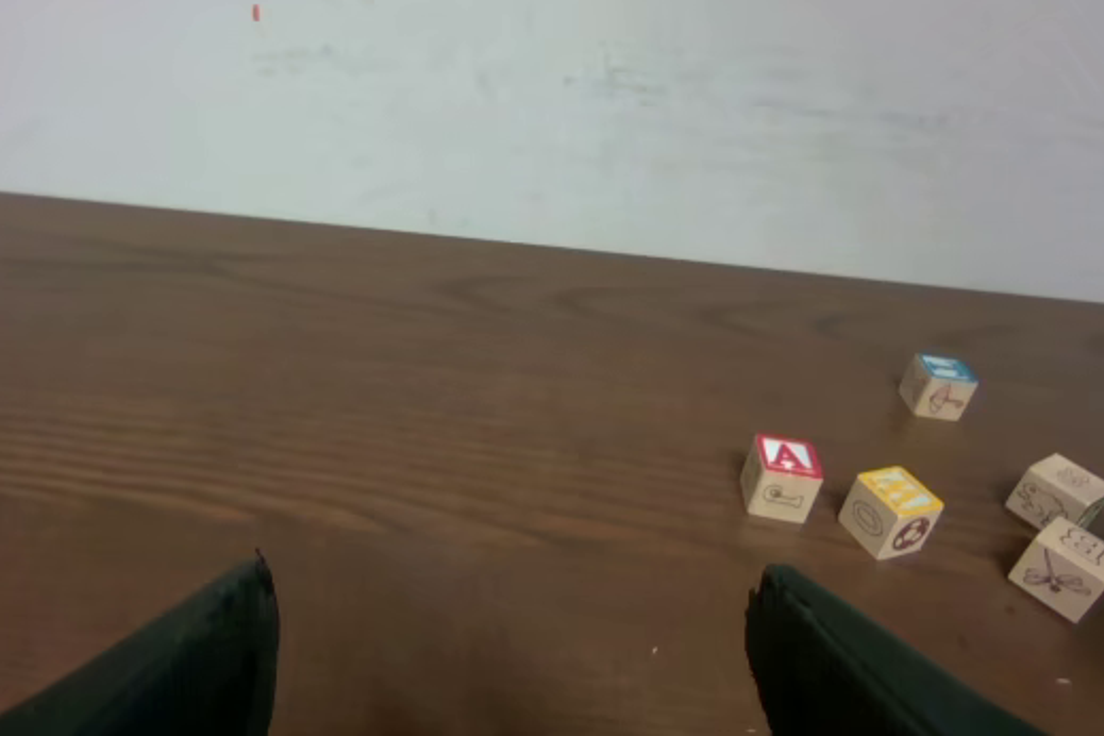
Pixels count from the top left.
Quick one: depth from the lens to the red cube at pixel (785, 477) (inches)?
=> The camera is 13.2 in from the red cube at pixel (785, 477).
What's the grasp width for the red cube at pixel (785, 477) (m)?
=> Somewhere near 0.037 m.
